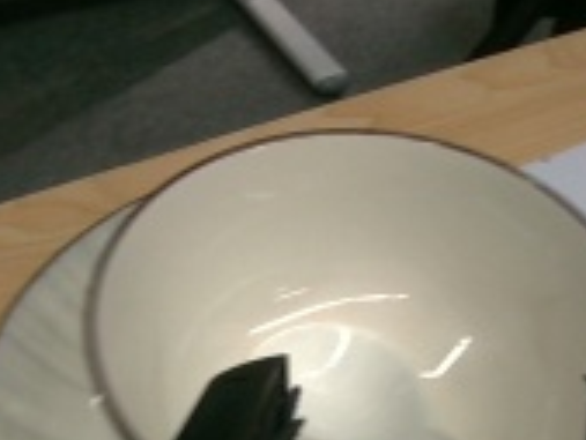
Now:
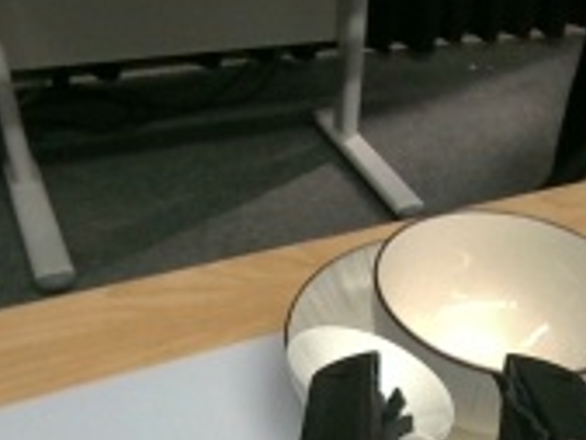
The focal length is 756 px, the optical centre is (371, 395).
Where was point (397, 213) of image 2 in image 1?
[315, 86]
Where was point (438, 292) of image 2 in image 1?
[259, 291]
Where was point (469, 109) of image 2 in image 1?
out of view
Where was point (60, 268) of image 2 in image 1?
out of view
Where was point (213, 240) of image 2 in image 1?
[99, 133]
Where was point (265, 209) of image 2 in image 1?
[160, 90]
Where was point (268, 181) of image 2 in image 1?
[163, 55]
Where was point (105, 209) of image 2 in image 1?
out of view
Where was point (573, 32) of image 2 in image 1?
out of view
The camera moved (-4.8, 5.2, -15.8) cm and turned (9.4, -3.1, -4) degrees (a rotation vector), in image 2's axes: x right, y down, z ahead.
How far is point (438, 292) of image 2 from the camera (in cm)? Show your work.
Same point in image 1: (259, 291)
Lens distortion: small
Without the rotation = (259, 291) rotated by (-9.4, 3.1, 4) degrees = (305, 410)
Parallax in x = 305 - 438 = -133 px
Pixels from centre = 305 - 371 = -66 px
Depth = (focal length × move right - pixels from centre × move ahead) / parallax = (756 × (-4.8) - (-66) × (-15.8)) / (-133) = (-3628.8 - 1042.8) / (-133) = -4671.6 / (-133) = 35.1 cm
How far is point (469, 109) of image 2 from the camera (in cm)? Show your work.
Same point in image 1: out of view, so can't triangulate
Depth by eye ≈ 208.5 cm
